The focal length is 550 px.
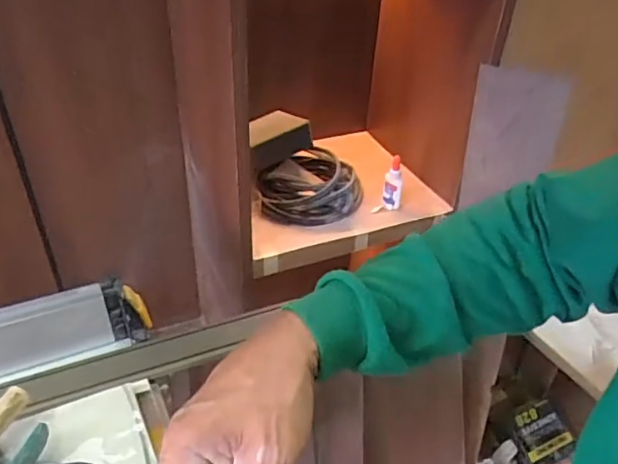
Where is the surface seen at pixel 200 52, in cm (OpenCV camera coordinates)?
(-16.8, -27.5, 86.4)

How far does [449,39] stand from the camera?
1041 mm

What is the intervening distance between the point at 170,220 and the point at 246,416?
0.99 meters

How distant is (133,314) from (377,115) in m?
0.71

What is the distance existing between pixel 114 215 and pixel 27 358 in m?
0.61

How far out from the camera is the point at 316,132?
1.22 m

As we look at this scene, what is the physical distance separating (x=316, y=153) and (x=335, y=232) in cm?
19.3

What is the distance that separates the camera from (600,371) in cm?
118.6

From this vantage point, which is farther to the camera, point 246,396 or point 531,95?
point 531,95

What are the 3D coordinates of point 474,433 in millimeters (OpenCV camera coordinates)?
(401, 490, 1328)

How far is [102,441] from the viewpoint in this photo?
0.57 metres

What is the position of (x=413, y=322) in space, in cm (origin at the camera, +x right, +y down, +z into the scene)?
(7.3, 6.4, 38.5)

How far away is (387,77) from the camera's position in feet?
3.61

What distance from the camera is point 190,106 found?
38.31 inches

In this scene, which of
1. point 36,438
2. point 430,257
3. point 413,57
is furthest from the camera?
point 413,57

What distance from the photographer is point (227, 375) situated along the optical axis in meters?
0.33

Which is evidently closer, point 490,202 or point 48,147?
point 490,202

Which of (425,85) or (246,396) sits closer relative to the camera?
(246,396)

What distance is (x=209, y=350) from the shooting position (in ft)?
2.37

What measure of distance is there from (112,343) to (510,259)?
0.54 m

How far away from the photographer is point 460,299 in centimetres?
39.4

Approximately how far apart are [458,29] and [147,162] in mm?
644

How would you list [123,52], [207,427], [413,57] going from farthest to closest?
[413,57] → [123,52] → [207,427]
